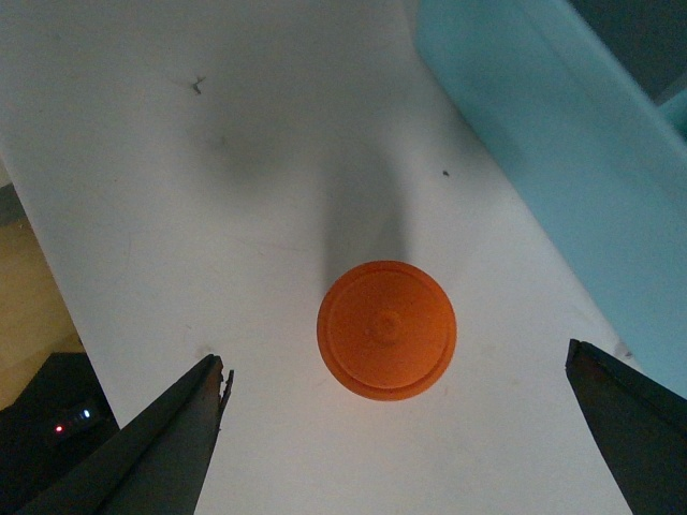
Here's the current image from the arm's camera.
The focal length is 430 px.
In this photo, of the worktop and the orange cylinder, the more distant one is the worktop.
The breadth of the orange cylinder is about 4.3 centimeters.
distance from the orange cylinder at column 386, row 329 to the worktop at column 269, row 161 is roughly 13.5 centimeters
